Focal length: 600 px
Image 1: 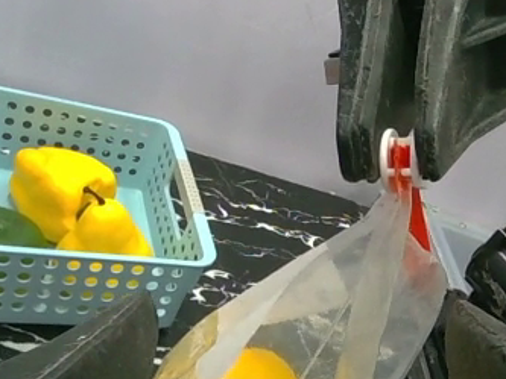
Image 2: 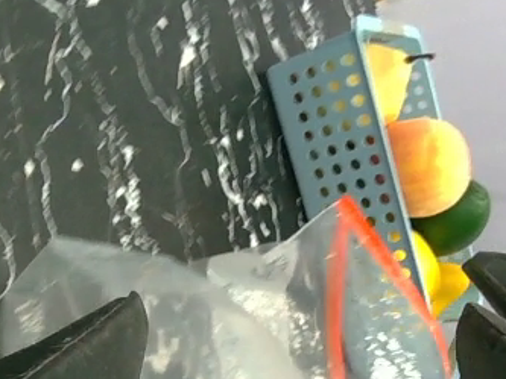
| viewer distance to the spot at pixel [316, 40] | 23.0 inches |
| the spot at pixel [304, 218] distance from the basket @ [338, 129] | 3.1 inches |
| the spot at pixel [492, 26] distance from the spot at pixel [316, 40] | 13.8 inches |
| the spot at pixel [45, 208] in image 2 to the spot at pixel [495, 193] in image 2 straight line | 25.8 inches |
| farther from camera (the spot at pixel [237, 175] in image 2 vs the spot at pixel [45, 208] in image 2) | the spot at pixel [237, 175] in image 2 |
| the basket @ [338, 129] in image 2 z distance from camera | 17.2 inches |
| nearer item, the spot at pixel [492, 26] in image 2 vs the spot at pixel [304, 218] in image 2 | the spot at pixel [304, 218] in image 2 |
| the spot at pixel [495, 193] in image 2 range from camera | 30.4 inches |
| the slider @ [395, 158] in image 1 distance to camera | 5.3 inches |
